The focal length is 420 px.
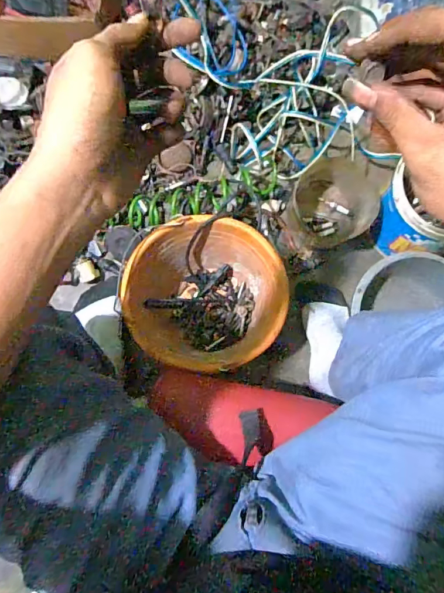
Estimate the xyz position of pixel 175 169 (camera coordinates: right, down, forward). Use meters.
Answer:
(-0.092, -0.252, 0.837)

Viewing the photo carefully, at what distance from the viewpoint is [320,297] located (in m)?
0.814

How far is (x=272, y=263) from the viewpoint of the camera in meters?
0.679

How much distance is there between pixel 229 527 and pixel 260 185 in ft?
2.053

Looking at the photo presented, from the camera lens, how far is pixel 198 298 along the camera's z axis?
799mm

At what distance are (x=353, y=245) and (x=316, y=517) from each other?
0.535 meters

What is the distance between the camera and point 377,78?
9.76 inches

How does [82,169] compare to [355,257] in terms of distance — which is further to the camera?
[355,257]

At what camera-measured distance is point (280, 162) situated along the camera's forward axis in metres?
0.854

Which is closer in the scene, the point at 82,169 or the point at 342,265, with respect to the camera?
the point at 82,169

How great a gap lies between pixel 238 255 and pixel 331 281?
206 mm

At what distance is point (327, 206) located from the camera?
83.3 centimetres

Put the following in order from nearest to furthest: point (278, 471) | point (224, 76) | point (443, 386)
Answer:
point (443, 386)
point (278, 471)
point (224, 76)

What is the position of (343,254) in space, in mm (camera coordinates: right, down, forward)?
(243, -83, 821)

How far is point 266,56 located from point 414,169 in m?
0.663

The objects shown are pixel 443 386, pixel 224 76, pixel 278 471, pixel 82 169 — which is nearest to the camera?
pixel 82 169

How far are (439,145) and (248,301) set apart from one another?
0.560 metres

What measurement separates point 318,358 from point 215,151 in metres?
0.454

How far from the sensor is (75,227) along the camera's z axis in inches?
10.13

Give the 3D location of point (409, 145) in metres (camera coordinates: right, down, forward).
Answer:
(0.111, -0.089, 0.242)

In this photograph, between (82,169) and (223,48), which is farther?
(223,48)

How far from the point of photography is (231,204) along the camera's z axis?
0.781 m

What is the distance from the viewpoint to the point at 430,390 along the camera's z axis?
1.363 ft
